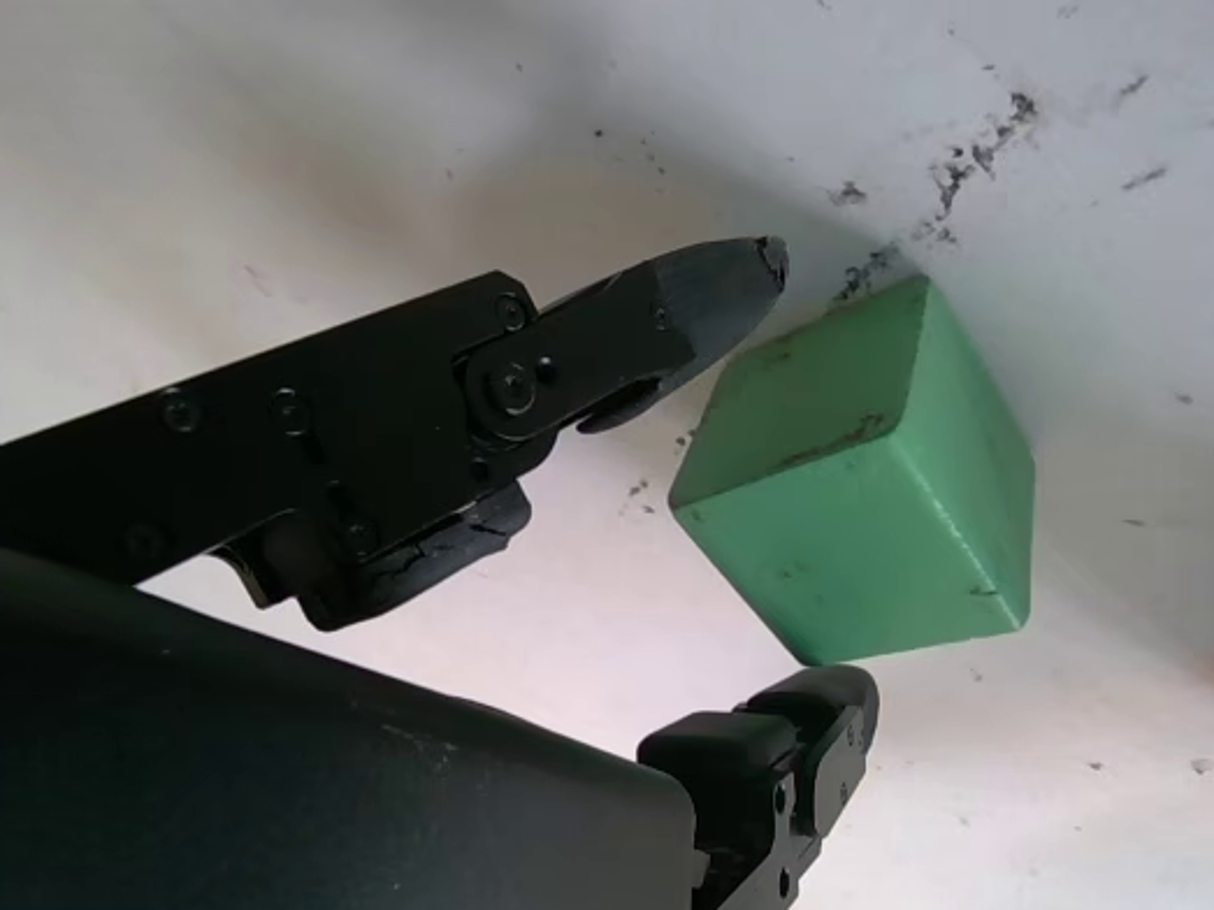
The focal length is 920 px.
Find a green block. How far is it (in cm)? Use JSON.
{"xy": [864, 474], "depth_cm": 14.6}
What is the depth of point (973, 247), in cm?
16.5
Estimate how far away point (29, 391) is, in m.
0.305
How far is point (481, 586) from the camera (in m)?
0.300
